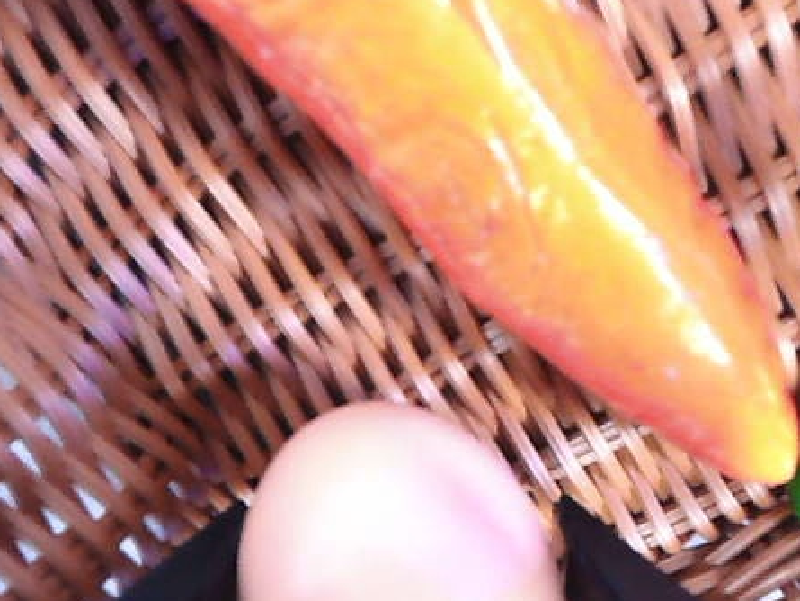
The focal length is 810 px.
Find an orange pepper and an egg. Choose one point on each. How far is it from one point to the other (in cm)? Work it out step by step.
Orange pepper: at (502, 162), depth ~ 9.0 cm
Egg: at (403, 596), depth ~ 9.1 cm
Gap across the image ~ 4.9 cm
Depth gap = 9.1 - 9.0 = 0.1 cm
Total distance = sqrt(gap across the image**2 + depth gap**2) = sqrt(4.9**2 + 0.1**2) = 4.9 cm
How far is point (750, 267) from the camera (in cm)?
12.2
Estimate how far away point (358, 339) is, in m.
0.129
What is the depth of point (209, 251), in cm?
12.4
